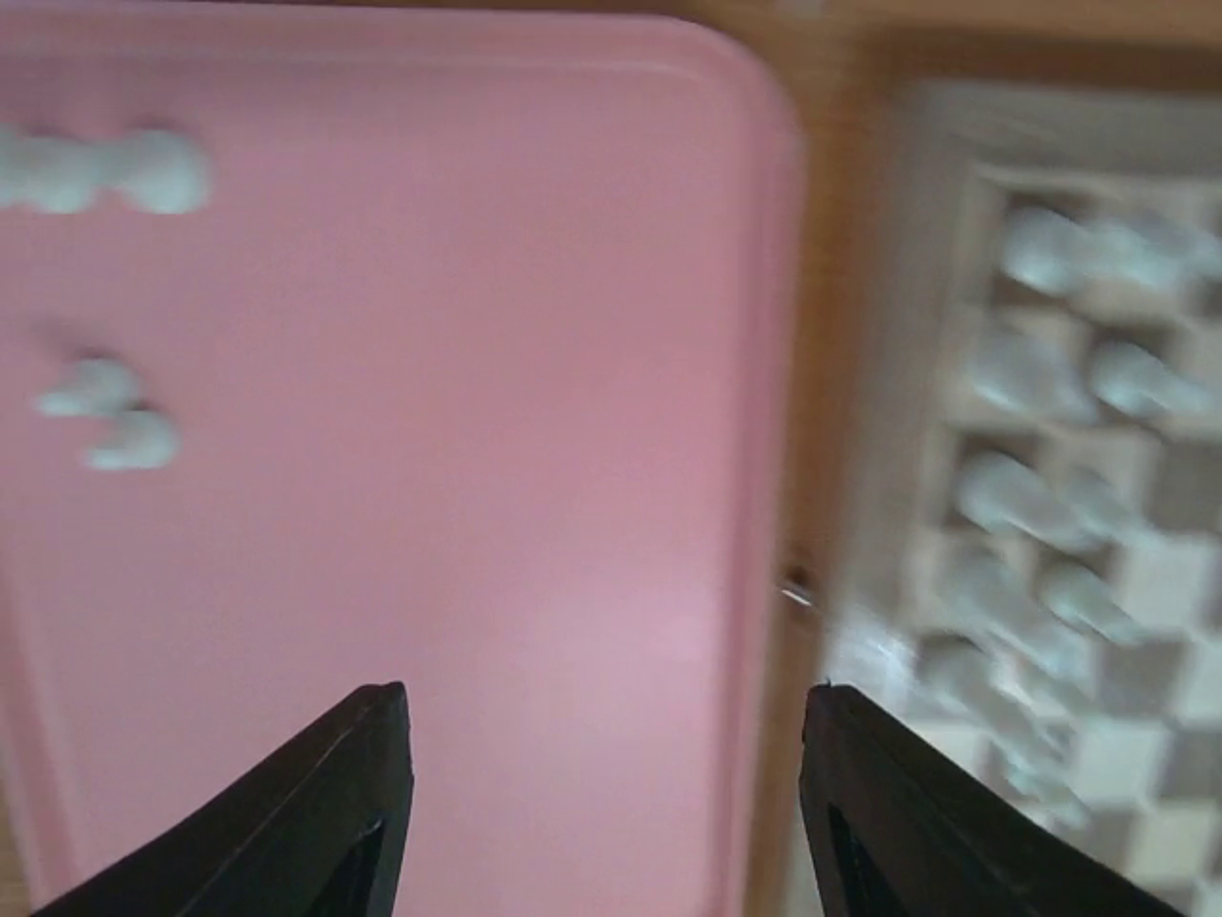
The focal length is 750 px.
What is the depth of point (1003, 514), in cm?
20.7
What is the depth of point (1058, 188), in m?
0.184
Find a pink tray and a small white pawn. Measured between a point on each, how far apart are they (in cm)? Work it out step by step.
Pink tray: at (461, 339), depth ≈ 20.3 cm
Small white pawn: at (1131, 381), depth ≈ 19.9 cm
Gap in the image plane ≈ 18.1 cm
Depth gap = 20.3 − 19.9 = 0.4 cm
Distance = √(gap in the image plane² + depth gap²) = √(18.1² + 0.4²) = 18.1 cm
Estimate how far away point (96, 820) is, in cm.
23.2
